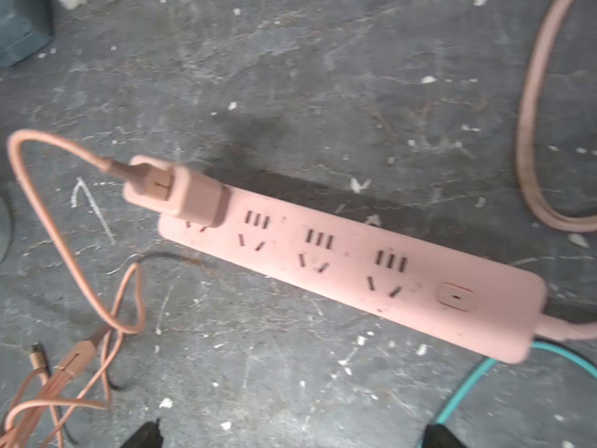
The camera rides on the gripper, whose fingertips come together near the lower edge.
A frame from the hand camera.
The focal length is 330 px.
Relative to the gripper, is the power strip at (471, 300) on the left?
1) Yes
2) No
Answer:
2
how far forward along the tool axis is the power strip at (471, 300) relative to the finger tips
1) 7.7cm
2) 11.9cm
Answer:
1
